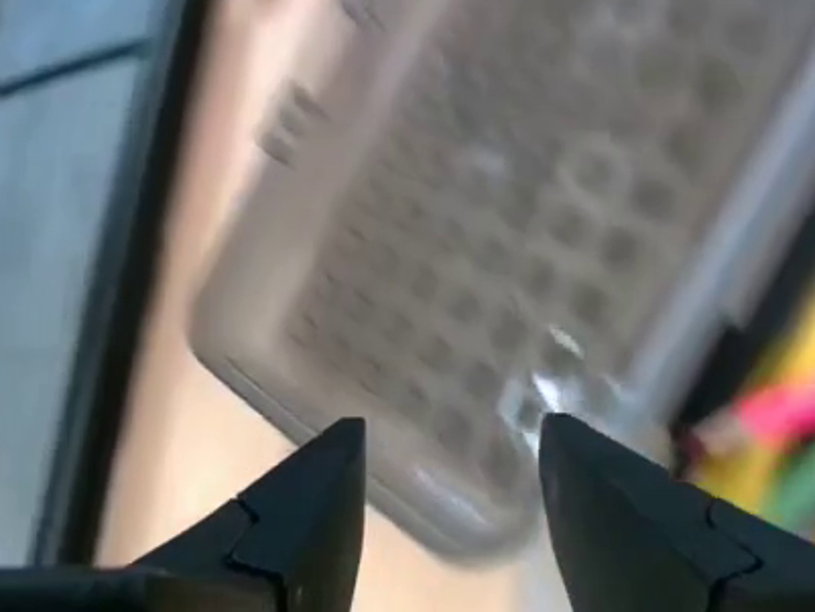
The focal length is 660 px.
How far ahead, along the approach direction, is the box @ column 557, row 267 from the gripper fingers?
Approx. 3.5 in.
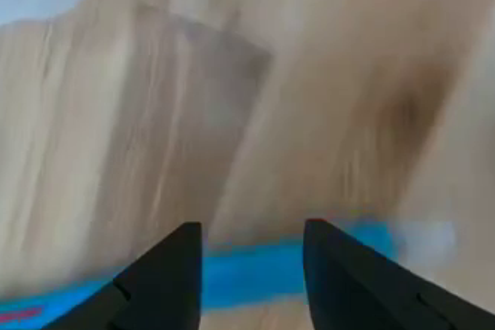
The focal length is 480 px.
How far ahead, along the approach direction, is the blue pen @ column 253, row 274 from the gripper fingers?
Approx. 0.8 in.
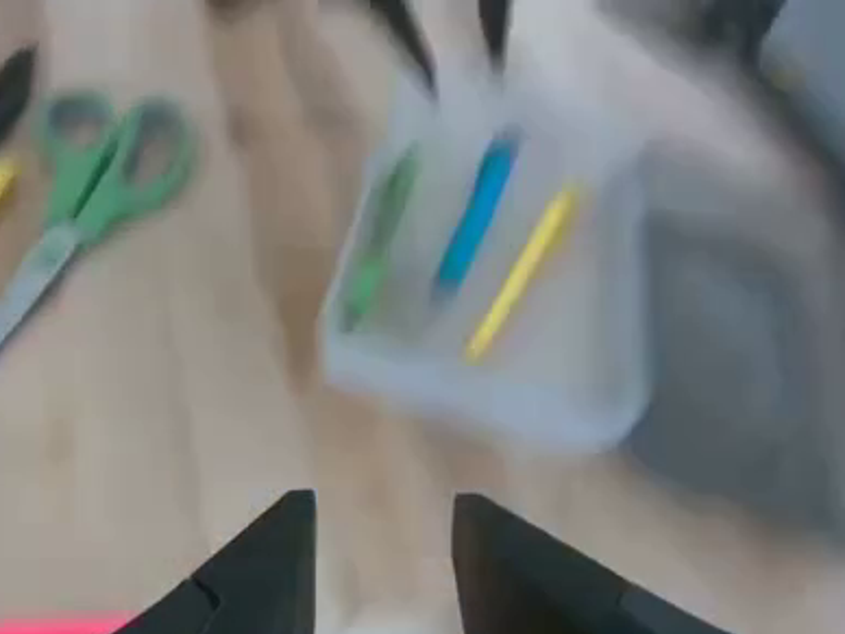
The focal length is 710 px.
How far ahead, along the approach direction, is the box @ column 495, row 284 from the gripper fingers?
Approx. 9.8 in.
